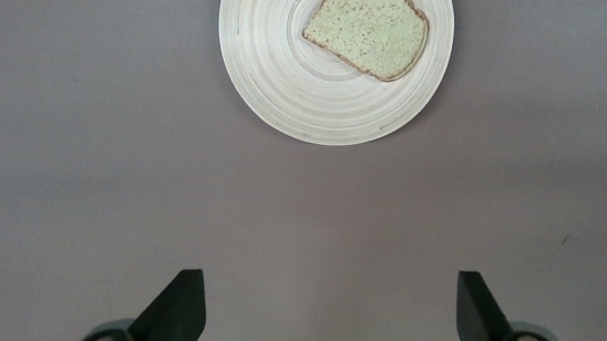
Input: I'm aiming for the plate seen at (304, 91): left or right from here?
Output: Left.
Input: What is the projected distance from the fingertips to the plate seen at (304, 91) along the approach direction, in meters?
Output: Approximately 0.432 meters.
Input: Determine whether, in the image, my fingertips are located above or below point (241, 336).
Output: Above.
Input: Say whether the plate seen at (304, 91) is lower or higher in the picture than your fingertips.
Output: Higher.
